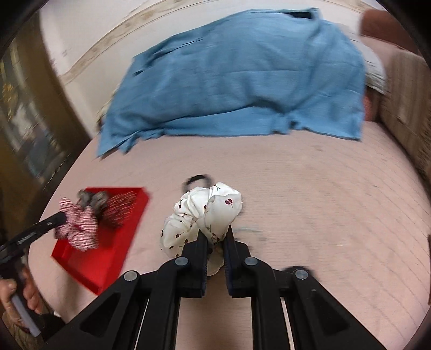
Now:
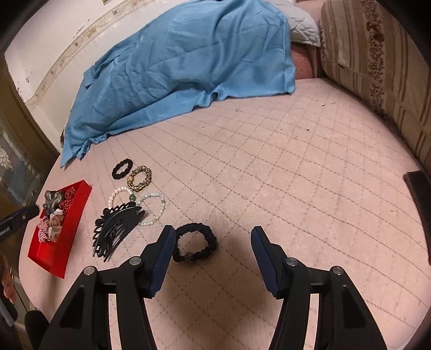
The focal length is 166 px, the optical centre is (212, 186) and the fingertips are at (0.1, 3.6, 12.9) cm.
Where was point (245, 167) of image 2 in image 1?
[334, 216]
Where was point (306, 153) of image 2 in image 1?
[374, 210]
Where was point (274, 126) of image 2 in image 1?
[352, 177]
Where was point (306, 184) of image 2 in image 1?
[374, 238]
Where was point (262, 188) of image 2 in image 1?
[346, 238]
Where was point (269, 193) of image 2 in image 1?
[351, 243]
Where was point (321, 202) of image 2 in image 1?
[381, 255]
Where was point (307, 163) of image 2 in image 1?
[375, 220]
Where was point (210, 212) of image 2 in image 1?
[309, 254]
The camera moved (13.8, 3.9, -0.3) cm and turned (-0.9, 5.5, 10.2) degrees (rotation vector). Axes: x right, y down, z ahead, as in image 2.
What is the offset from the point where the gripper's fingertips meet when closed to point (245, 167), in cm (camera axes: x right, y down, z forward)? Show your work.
Same point in image 1: (334, 216)
Lens distortion: too large to triangulate
Depth: about 23.9 cm
Right of the camera = (x - centre x) * depth / focal length = (245 - 212) * 23.9 / 166 = 4.8 cm
Down from the camera = (y - centre y) * depth / focal length = (167 - 186) * 23.9 / 166 = -2.7 cm
From the fingertips = (right, down, depth) - fingertips = (4.8, -2.7, 23.9) - (0.1, 3.6, 12.9) = (4.7, -6.3, 11.0) cm
Would the fingertips close on that exact spot? no
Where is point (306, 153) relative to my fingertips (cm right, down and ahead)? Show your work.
Same point in image 1: (374, 210)
Lens distortion: too large to triangulate
Depth: about 22.0 cm
Right of the camera: about 14.2 cm
Down from the camera: about -5.0 cm
From the fingertips = (right, down, depth) - fingertips = (14.2, -5.0, 22.0) - (0.1, 3.6, 12.9) = (14.1, -8.6, 9.1) cm
Would the fingertips close on that exact spot? no
